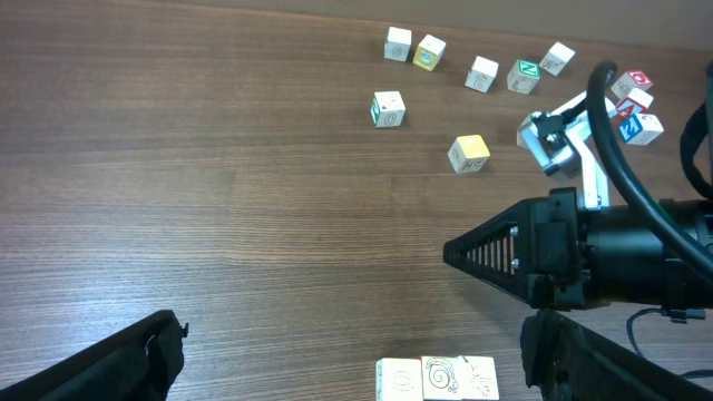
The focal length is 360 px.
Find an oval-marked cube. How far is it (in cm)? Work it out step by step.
Position in the image: (469, 154)
Edges: (451, 161), (486, 145)
Apparent span = sqrt((486 - 451)^2 + (161 - 145)^2) = 38 px
True span: about 4.0 cm
Distance from the camera = focal length * true span / apparent span = 360 * 4.0 / 38 = 37.9 cm
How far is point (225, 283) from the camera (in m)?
0.31
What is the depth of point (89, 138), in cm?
36.6
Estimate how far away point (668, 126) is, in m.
0.51
